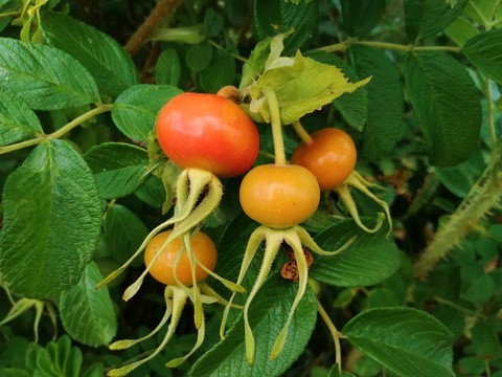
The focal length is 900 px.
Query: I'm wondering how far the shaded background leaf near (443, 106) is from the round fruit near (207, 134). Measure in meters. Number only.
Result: 0.104
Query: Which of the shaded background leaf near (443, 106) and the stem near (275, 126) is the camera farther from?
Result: shaded background leaf
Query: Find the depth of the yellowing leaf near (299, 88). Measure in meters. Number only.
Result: 0.218
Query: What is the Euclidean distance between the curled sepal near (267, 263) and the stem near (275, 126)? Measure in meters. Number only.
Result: 0.033
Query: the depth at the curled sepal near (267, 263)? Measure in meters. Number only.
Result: 0.218
